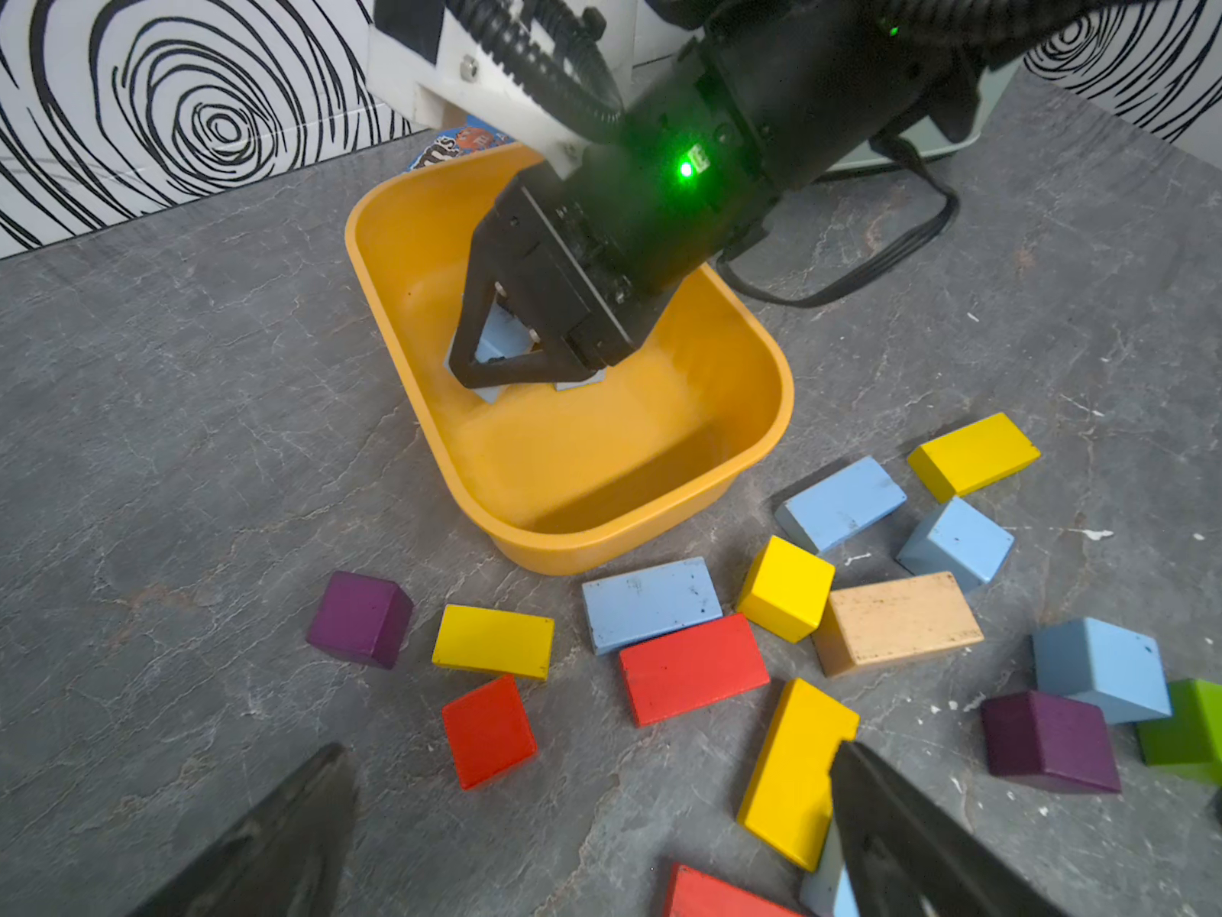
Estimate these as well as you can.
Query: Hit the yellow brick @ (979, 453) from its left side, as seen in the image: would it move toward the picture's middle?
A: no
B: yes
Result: A: no
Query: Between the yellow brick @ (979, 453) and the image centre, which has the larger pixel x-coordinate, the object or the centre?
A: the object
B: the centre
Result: A: the object
